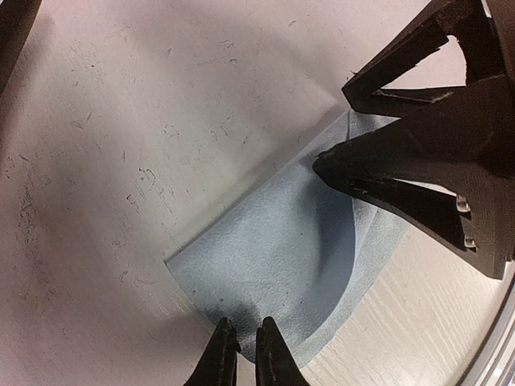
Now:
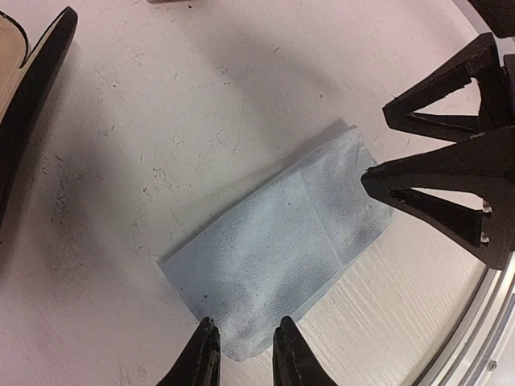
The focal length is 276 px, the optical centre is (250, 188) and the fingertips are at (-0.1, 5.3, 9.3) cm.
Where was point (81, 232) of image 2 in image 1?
[52, 251]
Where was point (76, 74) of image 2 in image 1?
[48, 54]
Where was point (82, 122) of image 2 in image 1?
[52, 112]
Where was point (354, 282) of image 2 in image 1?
[387, 302]
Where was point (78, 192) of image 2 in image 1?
[46, 201]
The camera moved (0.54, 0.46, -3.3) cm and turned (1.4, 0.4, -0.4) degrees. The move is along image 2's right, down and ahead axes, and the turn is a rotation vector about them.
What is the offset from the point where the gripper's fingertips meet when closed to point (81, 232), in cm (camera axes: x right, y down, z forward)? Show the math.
Match in image 1: (52, 251)
Lens distortion: too large to triangulate
Depth by eye ~ 11.7 cm
Right of the camera ~ -8.3 cm
Down from the camera ~ 2.1 cm
From the fingertips = (right, down, depth) - fingertips = (-8.3, 2.1, 11.7) - (-0.1, 5.3, 9.3) = (-8.2, -3.2, 2.4) cm
Would the fingertips close on that exact spot? no
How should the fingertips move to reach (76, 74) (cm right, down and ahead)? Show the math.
Match in image 1: (48, 54)
Lens distortion: too large to triangulate
Depth by eye ~ 13.1 cm
Right of the camera ~ -10.4 cm
Down from the camera ~ -6.8 cm
From the fingertips = (right, down, depth) - fingertips = (-10.4, -6.8, 13.1) - (-0.1, 5.3, 9.3) = (-10.3, -12.1, 3.8) cm
Would the fingertips close on that exact spot? no
